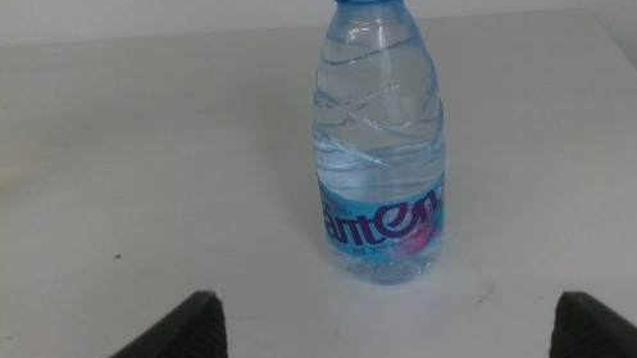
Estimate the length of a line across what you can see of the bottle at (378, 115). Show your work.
Physical size ≈ 6.1 cm
Edge pixels: (314, 115), (442, 115)
Size in the image = 442 - 314 = 128 px
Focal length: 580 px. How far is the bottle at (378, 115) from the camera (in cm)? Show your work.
Distance = focal length * physical size / size in the image = 580 * 6.1 / 128 = 27.6 cm
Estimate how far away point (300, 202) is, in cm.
38.6
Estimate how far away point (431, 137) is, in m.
0.271
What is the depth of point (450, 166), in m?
0.406
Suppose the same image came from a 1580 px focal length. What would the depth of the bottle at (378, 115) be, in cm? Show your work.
Distance = focal length * physical size / size in the image = 1580 * 6.1 / 128 = 75.3 cm
